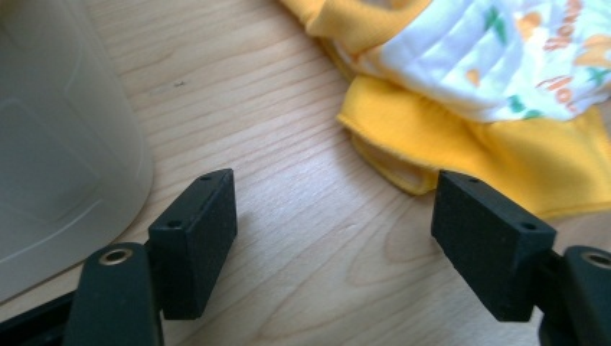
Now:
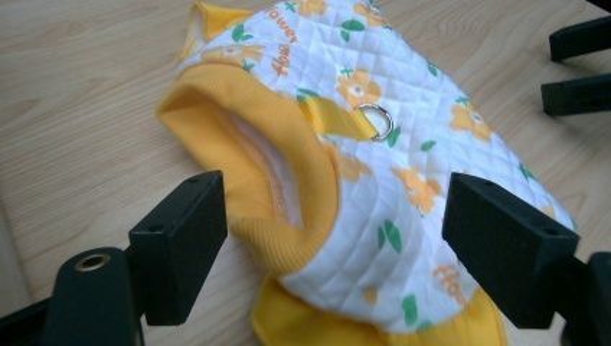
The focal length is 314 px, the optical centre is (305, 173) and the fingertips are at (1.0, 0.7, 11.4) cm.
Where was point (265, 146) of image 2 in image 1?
out of view
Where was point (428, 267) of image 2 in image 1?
[531, 79]
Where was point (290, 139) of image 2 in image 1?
out of view
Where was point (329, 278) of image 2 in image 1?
[432, 43]
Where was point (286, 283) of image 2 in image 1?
[382, 50]
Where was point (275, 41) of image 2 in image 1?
out of view
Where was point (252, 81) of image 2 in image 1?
out of view
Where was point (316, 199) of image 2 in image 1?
out of view
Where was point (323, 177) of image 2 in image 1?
out of view
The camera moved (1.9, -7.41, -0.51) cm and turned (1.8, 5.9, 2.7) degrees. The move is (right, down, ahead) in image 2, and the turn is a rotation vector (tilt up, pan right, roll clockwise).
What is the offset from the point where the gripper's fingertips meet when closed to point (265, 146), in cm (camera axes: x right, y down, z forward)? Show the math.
In image 1: out of view, so can't triangulate
Estimated depth ≈ 14.0 cm
Right of the camera = (x - centre x) · depth / focal length = (265 - 305) · 14.0 / 314 = -1.8 cm
Down from the camera = (y - centre y) · depth / focal length = (146 - 173) · 14.0 / 314 = -1.2 cm
From the fingertips = (right, down, depth) - fingertips = (-1.8, -1.2, 14.0) - (1.0, 0.7, 11.4) = (-2.8, -1.9, 2.6) cm
Between the fingers? no
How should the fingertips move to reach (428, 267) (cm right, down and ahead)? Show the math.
In image 1: (531, 79)
Lens distortion: small
Without the rotation = (531, 79) rotated by (-1.8, -5.9, -2.7) degrees = (479, 86)
Parallax in y = 86 - 267 = -181 px
Pixels from centre = 86 - 173 = -87 px
Depth = (focal length · move down - pixels from centre · move ahead) / parallax = (314 · (-7.41) - (-87) · (-0.51)) / (-181) = (-2326.74 - 44.37) / (-181) = -2371.11 / (-181) = 13.1 cm
Right of the camera = (x - centre x) · depth / focal length = (428 - 305) · 13.1 / 314 = 5.1 cm
Down from the camera = (y - centre y) · depth / focal length = (267 - 173) · 13.1 / 314 = 3.9 cm
From the fingertips = (right, down, depth) - fingertips = (5.1, 3.9, 13.1) - (1.0, 0.7, 11.4) = (4.1, 3.2, 1.7) cm
Between the fingers? no
